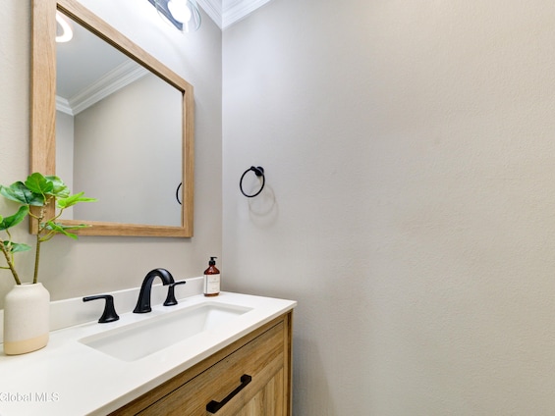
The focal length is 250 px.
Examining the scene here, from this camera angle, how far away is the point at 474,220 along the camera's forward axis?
2.93 feet

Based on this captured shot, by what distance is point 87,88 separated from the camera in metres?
0.91

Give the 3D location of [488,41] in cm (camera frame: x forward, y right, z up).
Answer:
(89, 73, 58)

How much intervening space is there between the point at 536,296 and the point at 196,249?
4.35 ft

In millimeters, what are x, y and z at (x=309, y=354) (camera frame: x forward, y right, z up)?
(1180, 149, -679)

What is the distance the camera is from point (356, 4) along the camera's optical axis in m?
1.15

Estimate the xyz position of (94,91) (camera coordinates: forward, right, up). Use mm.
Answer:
(934, -676, 431)

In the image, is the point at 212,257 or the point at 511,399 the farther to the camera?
the point at 212,257

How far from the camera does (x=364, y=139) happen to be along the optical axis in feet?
3.62

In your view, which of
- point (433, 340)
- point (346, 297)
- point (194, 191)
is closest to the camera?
point (433, 340)

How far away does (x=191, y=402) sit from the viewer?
0.60 metres

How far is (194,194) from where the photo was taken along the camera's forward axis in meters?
1.30

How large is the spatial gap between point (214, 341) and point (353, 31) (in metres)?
1.35

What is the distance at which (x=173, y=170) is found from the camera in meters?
1.22

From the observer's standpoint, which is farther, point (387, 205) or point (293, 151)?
point (293, 151)

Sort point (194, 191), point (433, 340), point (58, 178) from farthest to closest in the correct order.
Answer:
point (194, 191), point (433, 340), point (58, 178)

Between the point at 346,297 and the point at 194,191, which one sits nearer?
the point at 346,297

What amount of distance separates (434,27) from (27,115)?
1.42 metres

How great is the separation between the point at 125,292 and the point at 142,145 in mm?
612

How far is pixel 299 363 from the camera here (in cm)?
120

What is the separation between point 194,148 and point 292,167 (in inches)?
20.6

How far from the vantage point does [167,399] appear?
0.55 metres

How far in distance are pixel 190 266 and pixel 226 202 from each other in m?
0.42
